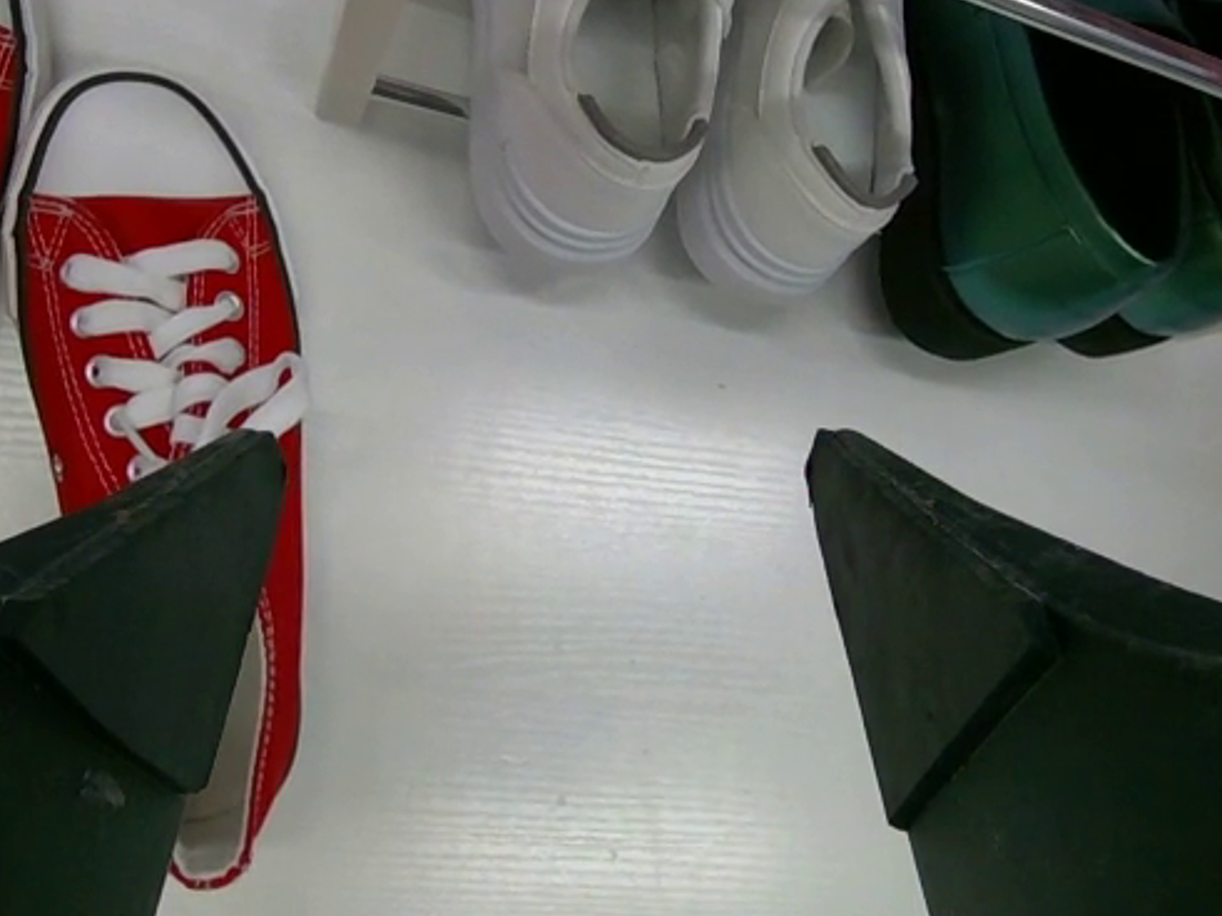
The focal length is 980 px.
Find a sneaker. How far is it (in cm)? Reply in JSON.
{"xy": [571, 192], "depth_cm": 31.9}
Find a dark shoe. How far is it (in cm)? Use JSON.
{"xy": [1041, 217], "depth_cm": 35.5}
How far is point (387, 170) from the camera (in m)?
0.38
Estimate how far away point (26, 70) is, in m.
0.32
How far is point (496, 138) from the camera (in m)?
0.34
